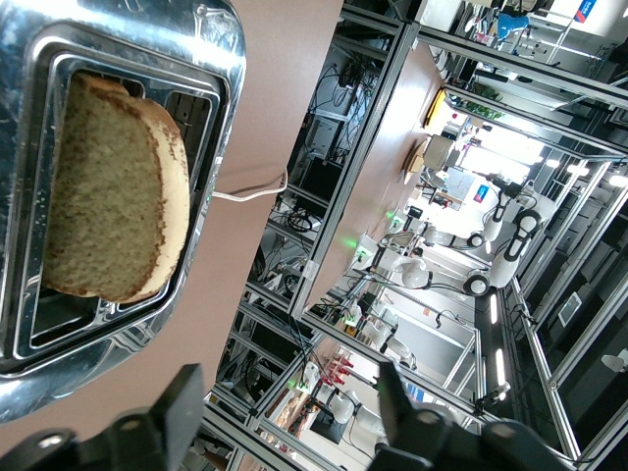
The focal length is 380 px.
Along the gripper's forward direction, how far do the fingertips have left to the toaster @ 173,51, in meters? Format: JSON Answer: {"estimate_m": 0.034}
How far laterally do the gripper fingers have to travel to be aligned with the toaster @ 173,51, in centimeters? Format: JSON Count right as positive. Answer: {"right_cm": -5.7}
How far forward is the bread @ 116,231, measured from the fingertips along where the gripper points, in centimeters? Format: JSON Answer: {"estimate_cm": 1.8}
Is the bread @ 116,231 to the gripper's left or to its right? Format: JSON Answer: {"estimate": "left"}
